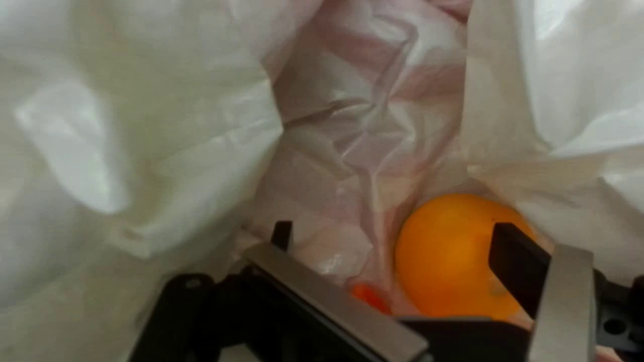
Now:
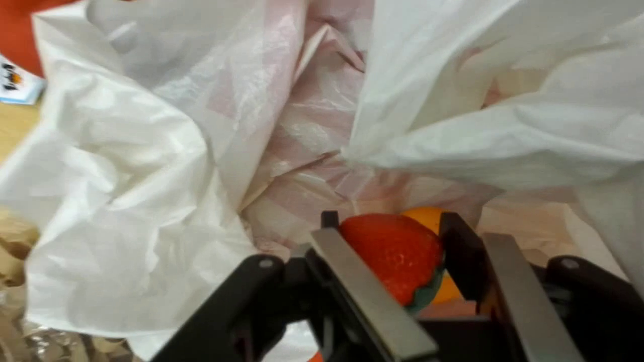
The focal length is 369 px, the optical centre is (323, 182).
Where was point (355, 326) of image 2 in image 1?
on the gripper
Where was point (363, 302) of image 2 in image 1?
on the gripper
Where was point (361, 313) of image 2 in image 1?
on the gripper
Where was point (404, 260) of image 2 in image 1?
moved
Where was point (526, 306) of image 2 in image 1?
on the gripper
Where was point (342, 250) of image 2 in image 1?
on the gripper
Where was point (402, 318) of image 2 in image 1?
on the gripper
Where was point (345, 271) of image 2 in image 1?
on the gripper
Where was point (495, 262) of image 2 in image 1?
on the gripper
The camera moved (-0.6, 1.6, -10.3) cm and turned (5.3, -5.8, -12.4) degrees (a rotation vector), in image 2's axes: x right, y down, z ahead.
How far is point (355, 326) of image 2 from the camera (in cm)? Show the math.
Match in image 1: it moves with the camera, so can't triangulate
Depth ≈ 8.8 cm
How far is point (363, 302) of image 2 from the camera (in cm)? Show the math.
Match in image 1: it moves with the camera, so can't triangulate
Depth ≈ 8.9 cm
